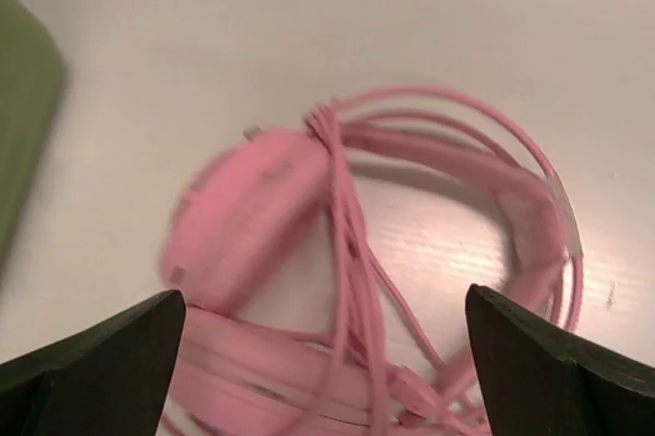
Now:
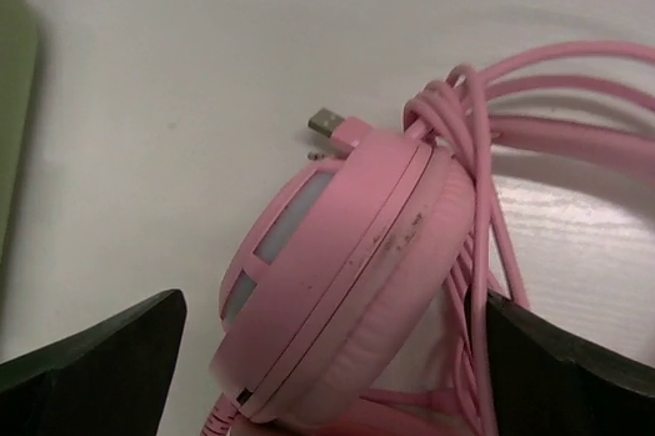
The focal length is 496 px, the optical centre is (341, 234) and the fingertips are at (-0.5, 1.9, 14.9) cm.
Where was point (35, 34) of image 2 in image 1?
[58, 68]
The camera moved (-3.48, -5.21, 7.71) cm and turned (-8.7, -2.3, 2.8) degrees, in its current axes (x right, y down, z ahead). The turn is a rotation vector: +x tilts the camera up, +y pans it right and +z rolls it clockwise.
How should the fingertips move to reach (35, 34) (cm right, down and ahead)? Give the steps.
In image 1: (58, 68)
Lens distortion: small
With the camera's turn undone = (58, 68) rotated by (8.7, 2.3, -2.8) degrees = (57, -1)
Disparity in y = -1 - 34 = -35 px
Pixels from centre = -1 - 234 = -235 px
Depth = (focal length × move down - pixels from centre × move ahead) / disparity = (496 × (-5.21) - (-235) × 7.71) / (-35) = (-2584.16 - (-1811.85)) / (-35) = -772.31 / (-35) = 22.1 cm
Right of the camera ≈ -13.9 cm
Down from the camera ≈ -9.0 cm
From the fingertips = (right, down, depth) - fingertips = (-13.9, -9.0, 22.1) - (-0.5, 1.9, 14.9) = (-13.4, -10.9, 7.2) cm
Between the fingers? no
